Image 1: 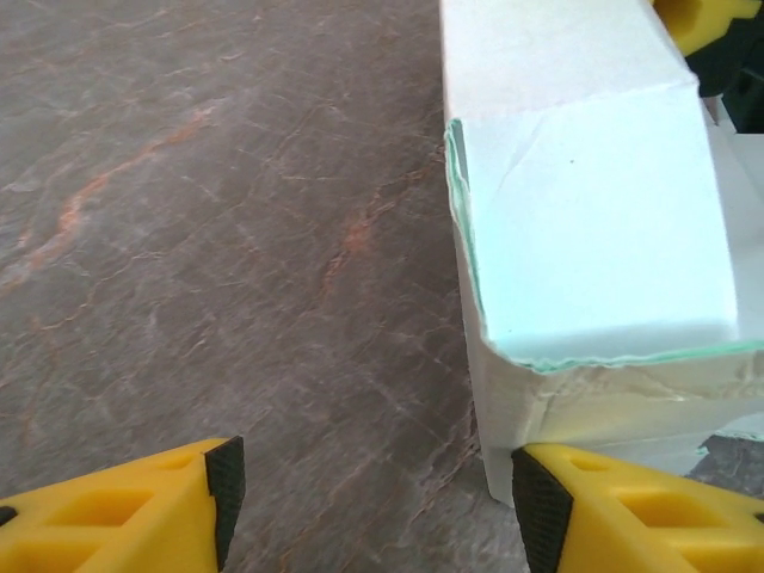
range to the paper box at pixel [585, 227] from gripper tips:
5.8 cm.
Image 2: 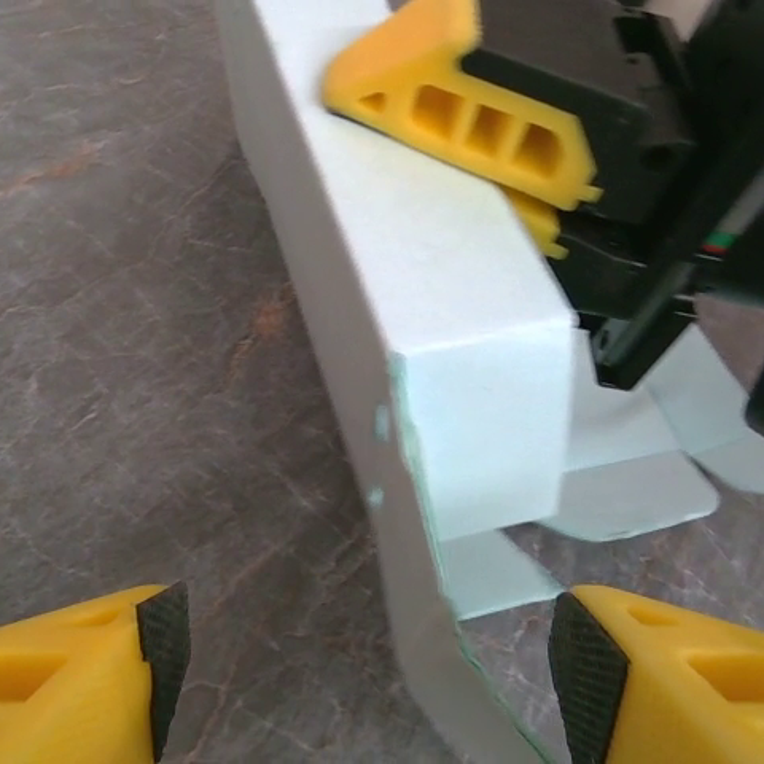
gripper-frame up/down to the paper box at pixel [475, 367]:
2.6 cm up.
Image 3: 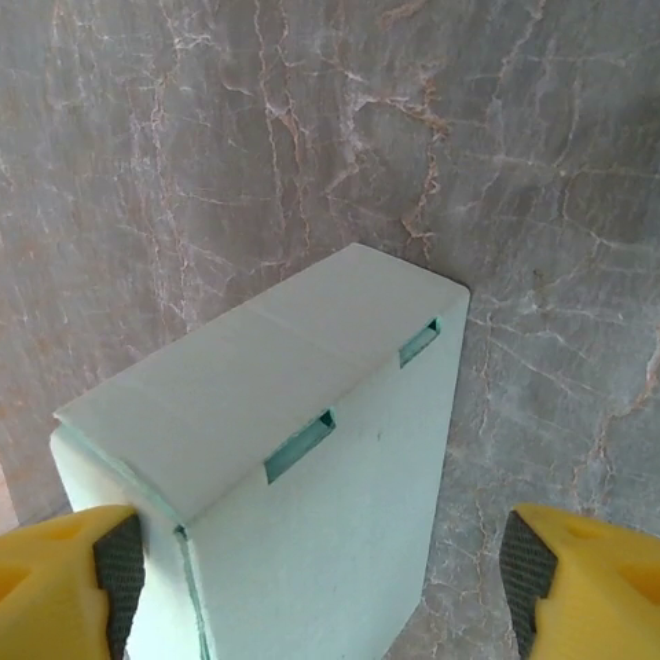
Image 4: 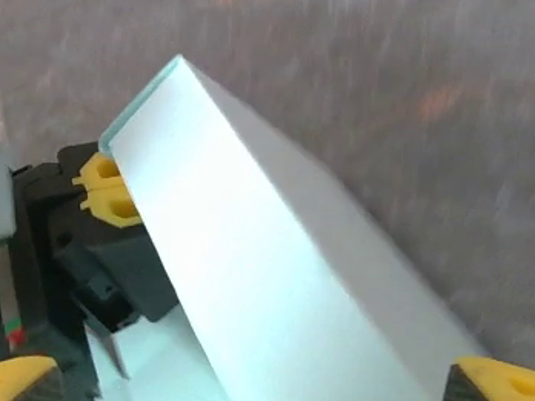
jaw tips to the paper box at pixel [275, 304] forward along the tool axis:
4.0 cm.
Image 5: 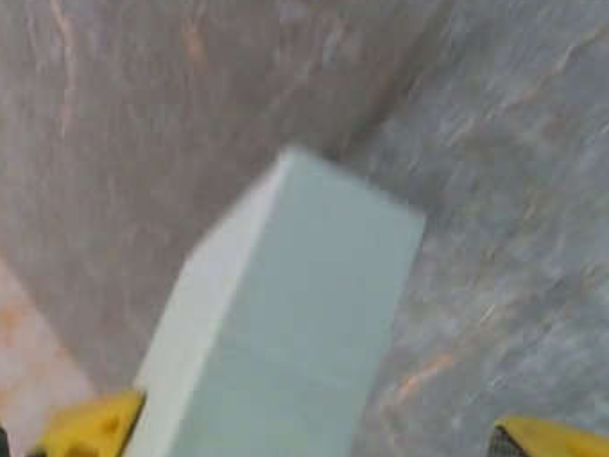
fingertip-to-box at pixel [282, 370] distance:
5.7 cm.
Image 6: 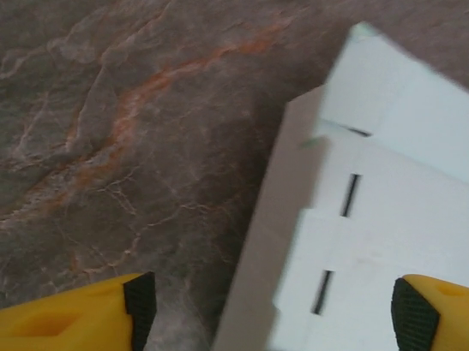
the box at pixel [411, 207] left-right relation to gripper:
Right.
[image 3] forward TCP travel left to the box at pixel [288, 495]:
1.0 cm.
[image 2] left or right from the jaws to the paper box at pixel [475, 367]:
Right.
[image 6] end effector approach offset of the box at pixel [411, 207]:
7.5 cm.
